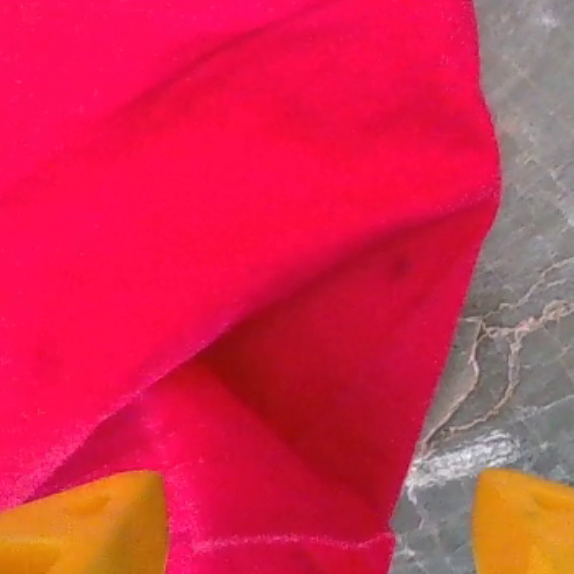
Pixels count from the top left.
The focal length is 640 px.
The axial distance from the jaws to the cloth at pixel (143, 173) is seven centimetres.
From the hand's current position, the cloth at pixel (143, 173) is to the left.
